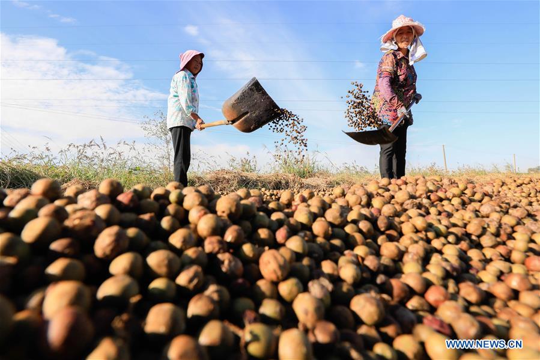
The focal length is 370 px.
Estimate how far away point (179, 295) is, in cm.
138.2
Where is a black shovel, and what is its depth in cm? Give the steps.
Pixel: (379, 133)
Opposite edges: (358, 142), (415, 101)
Size in the image = sqrt((415 - 358)^2 + (142 - 101)^2) = 70 px
Real size: about 60.8 cm
Depth = focal length * real size / size in the image = 370 * 60.8 / 70 = 321.4 cm
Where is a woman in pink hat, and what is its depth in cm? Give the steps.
Pixel: (397, 88)
Opposite edges: (389, 177), (403, 16)
Size in the image = sqrt((403 - 389)^2 + (177 - 16)^2) = 162 px
Real size: about 150.6 cm
Depth = focal length * real size / size in the image = 370 * 150.6 / 162 = 344.0 cm
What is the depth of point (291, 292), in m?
1.438
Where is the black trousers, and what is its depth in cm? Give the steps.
Pixel: (181, 152)
Opposite edges: (181, 126), (182, 184)
Size in the image = sqrt((182 - 181)^2 + (184 - 126)^2) = 58 px
Real size: about 56.0 cm
Depth = focal length * real size / size in the image = 370 * 56.0 / 58 = 357.2 cm
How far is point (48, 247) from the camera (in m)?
1.397
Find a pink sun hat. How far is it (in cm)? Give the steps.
Pixel: (401, 24)
Opposite edges: (381, 36), (421, 23)
Size in the image = sqrt((421 - 381)^2 + (36 - 23)^2) = 42 px
Real size: about 39.2 cm
Depth = focal length * real size / size in the image = 370 * 39.2 / 42 = 345.3 cm
